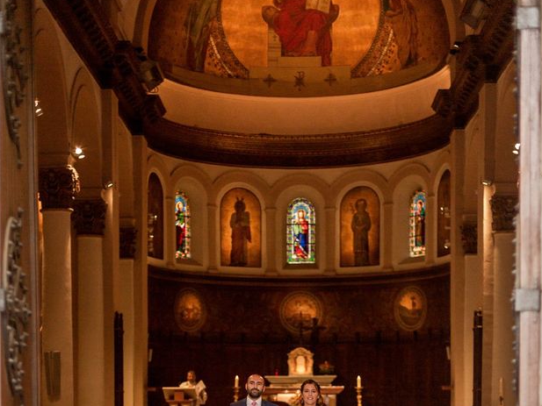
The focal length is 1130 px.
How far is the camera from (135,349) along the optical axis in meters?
24.7

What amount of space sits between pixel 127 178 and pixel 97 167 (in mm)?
4329

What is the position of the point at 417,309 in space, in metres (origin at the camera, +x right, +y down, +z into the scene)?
(3.74, 2.71, 28.82)

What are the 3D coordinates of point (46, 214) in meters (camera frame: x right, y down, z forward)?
(-3.50, 0.18, 17.71)

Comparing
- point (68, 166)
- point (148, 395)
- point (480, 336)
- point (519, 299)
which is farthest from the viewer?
point (148, 395)

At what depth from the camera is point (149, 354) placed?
2616 centimetres

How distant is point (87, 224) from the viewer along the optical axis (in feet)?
66.9

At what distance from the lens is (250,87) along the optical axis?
30770 mm

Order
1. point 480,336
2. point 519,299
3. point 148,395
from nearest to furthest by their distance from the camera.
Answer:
point 519,299
point 480,336
point 148,395

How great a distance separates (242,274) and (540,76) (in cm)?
2274

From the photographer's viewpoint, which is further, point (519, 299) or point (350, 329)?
point (350, 329)

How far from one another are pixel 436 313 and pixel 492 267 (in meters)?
7.63

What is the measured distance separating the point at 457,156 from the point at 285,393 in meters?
6.51

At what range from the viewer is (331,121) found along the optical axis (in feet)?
102

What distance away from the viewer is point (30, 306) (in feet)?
39.6

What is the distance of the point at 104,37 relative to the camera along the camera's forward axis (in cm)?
1993

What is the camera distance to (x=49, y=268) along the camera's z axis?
17.4m

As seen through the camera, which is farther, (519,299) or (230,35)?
(230,35)

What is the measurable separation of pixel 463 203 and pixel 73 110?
9789 mm

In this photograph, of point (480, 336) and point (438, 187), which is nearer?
point (480, 336)

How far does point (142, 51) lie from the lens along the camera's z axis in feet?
78.9

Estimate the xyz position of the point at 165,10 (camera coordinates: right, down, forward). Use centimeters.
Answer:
(-256, -470, 2754)

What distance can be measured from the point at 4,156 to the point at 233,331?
19.8m
